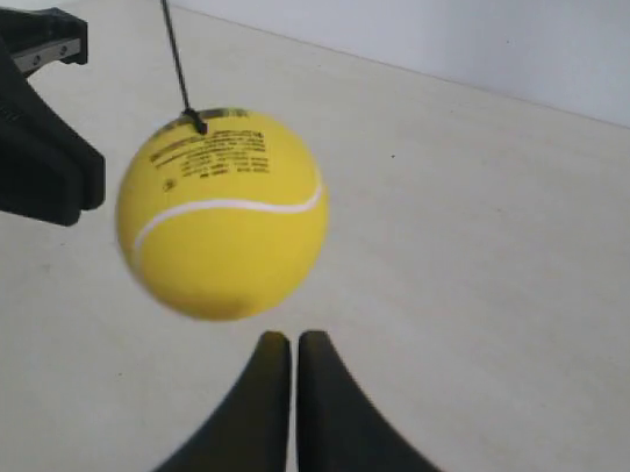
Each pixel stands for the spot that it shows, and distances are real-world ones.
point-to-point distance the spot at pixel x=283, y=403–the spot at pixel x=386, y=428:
1.6 centimetres
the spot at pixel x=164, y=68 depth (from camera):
63.1 centimetres
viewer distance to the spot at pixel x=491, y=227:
35.9 centimetres
